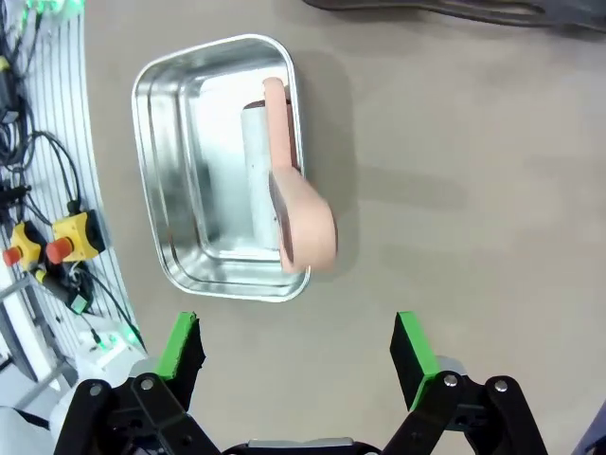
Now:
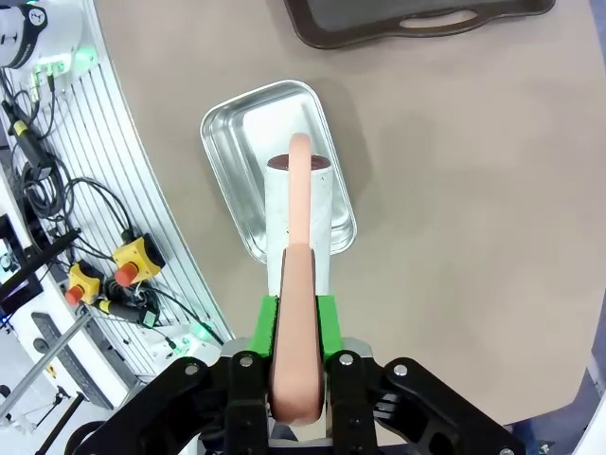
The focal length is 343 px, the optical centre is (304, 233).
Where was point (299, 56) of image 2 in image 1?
[291, 18]
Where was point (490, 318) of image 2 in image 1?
hidden
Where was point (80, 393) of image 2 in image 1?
[10, 356]
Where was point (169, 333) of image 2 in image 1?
[96, 325]
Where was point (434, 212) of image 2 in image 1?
[426, 272]
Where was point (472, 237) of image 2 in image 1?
[468, 315]
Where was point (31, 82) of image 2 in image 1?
[19, 18]
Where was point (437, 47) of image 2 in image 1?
[482, 46]
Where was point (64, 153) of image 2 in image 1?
[35, 100]
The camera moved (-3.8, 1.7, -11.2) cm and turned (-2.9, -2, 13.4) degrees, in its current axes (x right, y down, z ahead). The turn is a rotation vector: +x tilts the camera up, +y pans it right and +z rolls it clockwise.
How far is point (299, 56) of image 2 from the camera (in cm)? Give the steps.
In image 1: (291, 18)
Lens distortion: too large to triangulate
Depth by eye ≈ 33.7 cm
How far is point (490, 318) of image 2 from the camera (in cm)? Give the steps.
In image 1: hidden, so can't triangulate
Depth by eye ≈ 43.1 cm
